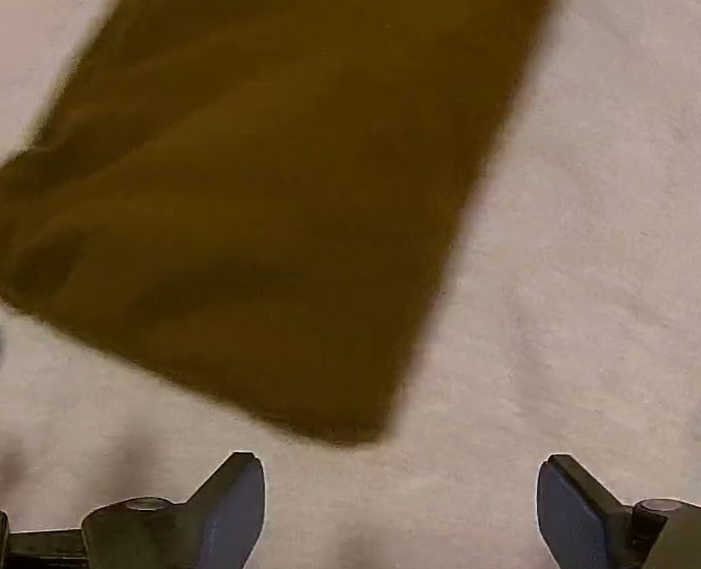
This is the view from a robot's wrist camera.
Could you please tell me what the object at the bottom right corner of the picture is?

It is one of the gripper's fingers, with a dark, angled tip.

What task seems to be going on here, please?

Possibly handling or folding cloth

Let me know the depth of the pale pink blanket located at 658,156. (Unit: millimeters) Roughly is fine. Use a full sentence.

From the lens, the pale pink blanket located at 658,156 is about 274 mm away.

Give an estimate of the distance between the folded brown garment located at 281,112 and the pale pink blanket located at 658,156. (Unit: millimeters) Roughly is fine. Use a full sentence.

The Euclidean distance from the folded brown garment located at 281,112 to the pale pink blanket located at 658,156 measures 155 mm.

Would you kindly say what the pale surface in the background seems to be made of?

It seems to be made of soft, slightly wrinkled fabric.

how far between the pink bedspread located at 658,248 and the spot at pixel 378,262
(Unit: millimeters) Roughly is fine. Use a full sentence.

The real-world distance between the pink bedspread located at 658,248 and the spot at pixel 378,262 is approximately 105 mm.

